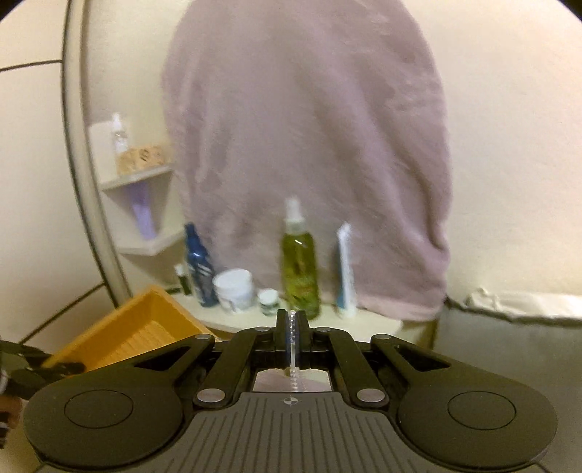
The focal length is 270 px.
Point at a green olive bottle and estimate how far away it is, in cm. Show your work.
Pixel: (298, 247)
Edge pixels: (282, 260), (315, 257)
Size in the image = √((315 - 282)² + (260 - 257)²) = 33 px
Physical size ≈ 4.6 cm
Depth = focal length × physical size / size in the image = 270 × 4.6 / 33 = 37.6 cm
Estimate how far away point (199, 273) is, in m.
0.435
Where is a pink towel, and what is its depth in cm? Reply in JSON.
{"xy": [318, 100], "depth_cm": 29.4}
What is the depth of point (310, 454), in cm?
3.8
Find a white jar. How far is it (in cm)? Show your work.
Pixel: (233, 285)
Edge pixels: (216, 294), (253, 286)
Size in the image = √((253 - 216)² + (294 - 286)²) = 38 px
Physical size ≈ 6.0 cm
Depth = focal length × physical size / size in the image = 270 × 6.0 / 38 = 42.6 cm
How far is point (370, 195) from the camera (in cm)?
31.7
